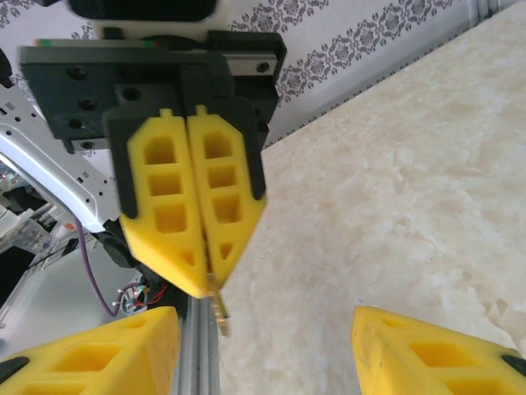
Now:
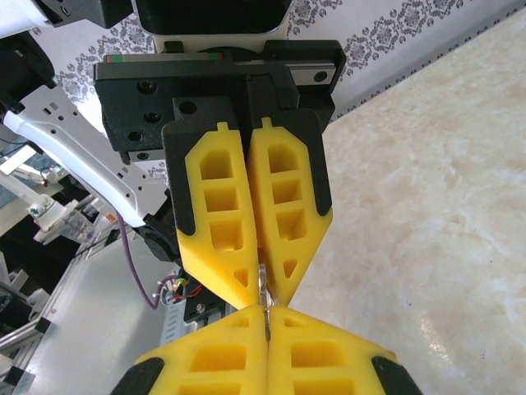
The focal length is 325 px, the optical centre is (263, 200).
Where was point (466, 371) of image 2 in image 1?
hidden
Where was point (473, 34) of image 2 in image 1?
[421, 54]
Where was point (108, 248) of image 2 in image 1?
[65, 258]
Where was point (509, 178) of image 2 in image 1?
[448, 183]
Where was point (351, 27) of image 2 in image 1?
[311, 43]
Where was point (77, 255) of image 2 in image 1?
[31, 266]
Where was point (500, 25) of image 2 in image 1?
[443, 48]
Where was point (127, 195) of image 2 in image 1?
[87, 200]
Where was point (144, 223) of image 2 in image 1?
[103, 229]
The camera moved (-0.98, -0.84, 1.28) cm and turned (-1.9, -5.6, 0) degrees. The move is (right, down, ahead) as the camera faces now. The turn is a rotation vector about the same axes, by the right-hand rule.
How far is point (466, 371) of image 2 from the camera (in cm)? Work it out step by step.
In image 1: hidden, so can't triangulate
Depth by eye ≈ 25.2 cm
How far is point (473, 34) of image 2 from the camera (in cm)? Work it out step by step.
In image 1: (421, 54)
Lens distortion: small
With the camera's turn undone = (421, 54) rotated by (1.9, 5.6, 0) degrees = (465, 32)
Disparity in x = 465 - 473 = -8 px, too small to triangulate
Depth by eye ≈ 66.3 cm
